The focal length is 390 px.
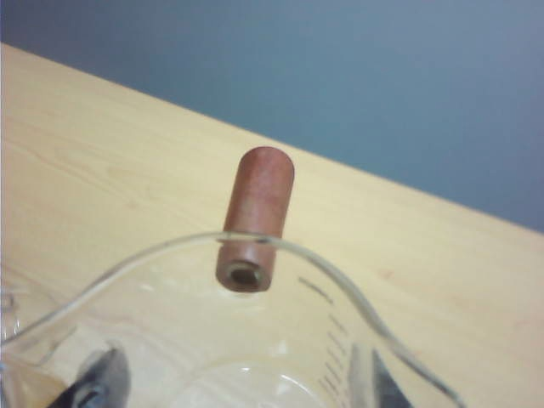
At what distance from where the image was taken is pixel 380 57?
46.3 centimetres

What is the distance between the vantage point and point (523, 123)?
46.0 cm

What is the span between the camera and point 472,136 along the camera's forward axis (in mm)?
481

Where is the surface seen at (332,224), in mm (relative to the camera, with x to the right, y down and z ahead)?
(62, 25, 429)

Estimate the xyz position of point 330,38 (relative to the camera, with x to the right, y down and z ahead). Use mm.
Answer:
(64, -198, 468)

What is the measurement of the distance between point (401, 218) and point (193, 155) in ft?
0.874

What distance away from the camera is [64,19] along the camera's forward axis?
556mm

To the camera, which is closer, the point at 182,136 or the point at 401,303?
the point at 401,303

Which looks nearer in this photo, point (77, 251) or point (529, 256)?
point (77, 251)

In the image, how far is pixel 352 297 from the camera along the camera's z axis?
1.143 ft

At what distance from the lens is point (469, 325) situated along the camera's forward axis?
354 mm

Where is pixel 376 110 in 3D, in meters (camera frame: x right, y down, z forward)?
(0.127, -0.119, 0.497)

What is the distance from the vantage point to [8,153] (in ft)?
1.309

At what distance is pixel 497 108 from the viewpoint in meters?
0.458

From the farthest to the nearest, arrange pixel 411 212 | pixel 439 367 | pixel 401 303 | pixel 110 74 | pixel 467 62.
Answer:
pixel 110 74 → pixel 411 212 → pixel 467 62 → pixel 401 303 → pixel 439 367

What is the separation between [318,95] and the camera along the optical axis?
1.666 feet

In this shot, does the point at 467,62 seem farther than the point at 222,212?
Yes

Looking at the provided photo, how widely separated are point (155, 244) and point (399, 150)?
33.8cm

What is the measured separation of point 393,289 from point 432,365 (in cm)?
7.7

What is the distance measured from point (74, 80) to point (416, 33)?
0.469 m

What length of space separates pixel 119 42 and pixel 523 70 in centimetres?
51.9

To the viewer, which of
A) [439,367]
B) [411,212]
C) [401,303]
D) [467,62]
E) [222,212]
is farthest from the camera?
[411,212]

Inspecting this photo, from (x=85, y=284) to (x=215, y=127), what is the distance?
1.021 ft
